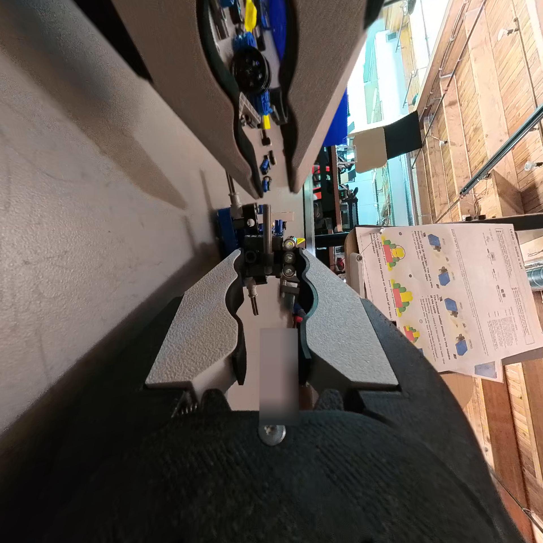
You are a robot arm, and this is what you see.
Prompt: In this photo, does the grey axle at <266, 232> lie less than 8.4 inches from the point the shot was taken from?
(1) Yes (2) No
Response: 1

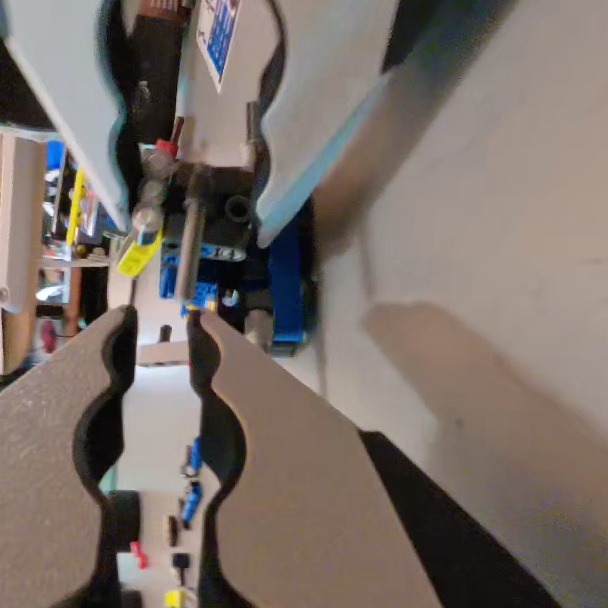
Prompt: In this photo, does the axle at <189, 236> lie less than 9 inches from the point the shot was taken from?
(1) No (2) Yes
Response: 2

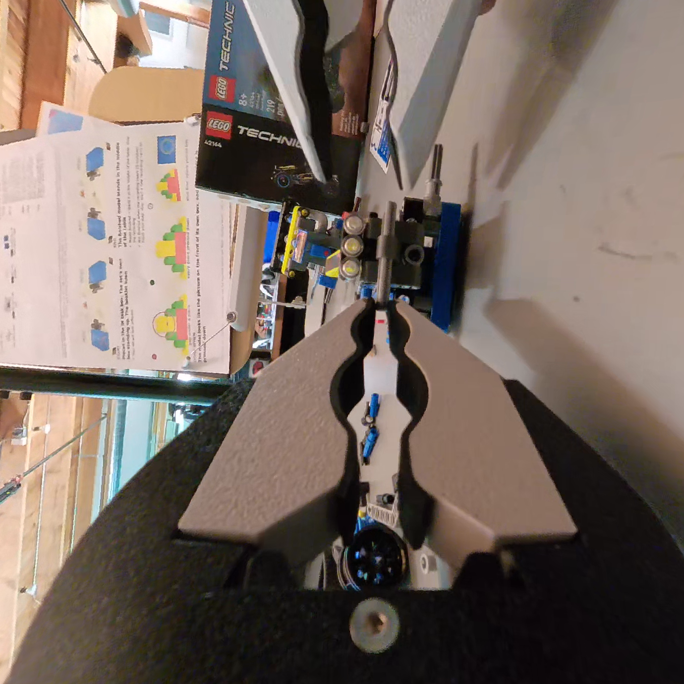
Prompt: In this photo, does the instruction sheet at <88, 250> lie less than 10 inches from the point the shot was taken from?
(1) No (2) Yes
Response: 1

